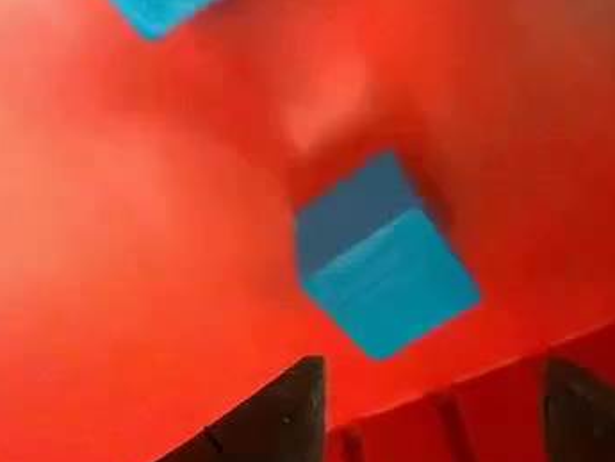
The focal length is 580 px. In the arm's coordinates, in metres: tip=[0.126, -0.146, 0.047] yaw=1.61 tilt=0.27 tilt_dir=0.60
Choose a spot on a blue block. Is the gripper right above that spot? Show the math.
Blue block: pixel (387, 280)
Where the gripper would land: (410, 278)
Error right in the picture ≈ -0.006 m
Error up in the picture ≈ 0.000 m
Picture right, in the arm's axes = (cos(yaw), sin(yaw)) = (cos(1.61), sin(1.61)) = (-0.039, 0.999)
Picture up, in the arm's axes = (-sin(yaw), cos(yaw)) = (-0.999, -0.039)
Move = error right · picture right + error up · picture up = -0.006 · (-0.039, 0.999) + 0.000 · (-0.999, -0.039) = (0.000, -0.006) m
New position = tip + move = (0.126, -0.146) + (0.000, -0.006) = (0.126, -0.152) m
Distance to move = √(0.000² + (-0.006)²) = 0.006 m
Lined up (within 0.02 m)? 0.006 < 0.02, so yes
